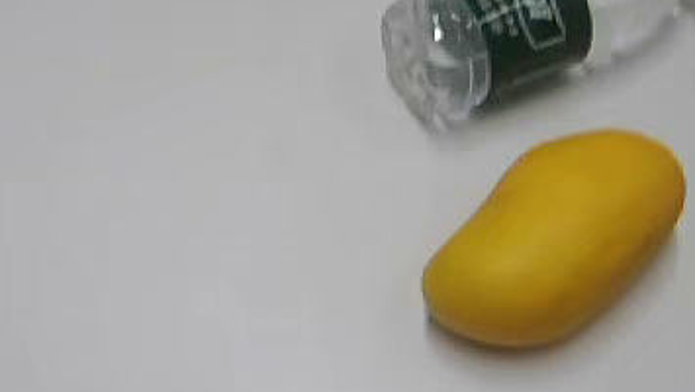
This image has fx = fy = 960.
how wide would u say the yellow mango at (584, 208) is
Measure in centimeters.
About 6.2 cm
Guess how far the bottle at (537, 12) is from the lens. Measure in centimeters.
About 41.5 cm
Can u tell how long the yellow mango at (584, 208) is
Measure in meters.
About 0.107 m
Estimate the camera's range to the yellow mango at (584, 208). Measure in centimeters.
About 35.9 cm
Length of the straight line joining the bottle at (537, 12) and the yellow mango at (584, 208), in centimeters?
About 10.3 cm
